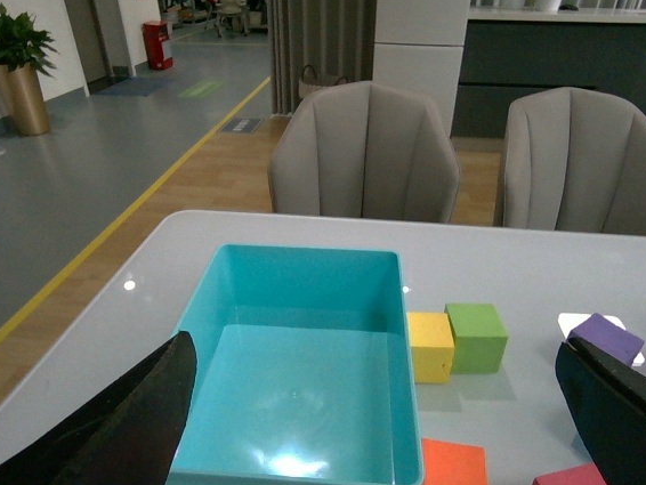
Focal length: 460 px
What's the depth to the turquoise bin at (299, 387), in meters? 0.528 m
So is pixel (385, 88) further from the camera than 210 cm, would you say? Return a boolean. false
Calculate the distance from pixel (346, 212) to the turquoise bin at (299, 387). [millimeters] 589 mm
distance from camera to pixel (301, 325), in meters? 0.617 m
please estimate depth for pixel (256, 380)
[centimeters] 53.9 cm
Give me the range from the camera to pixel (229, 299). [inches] 24.9 in
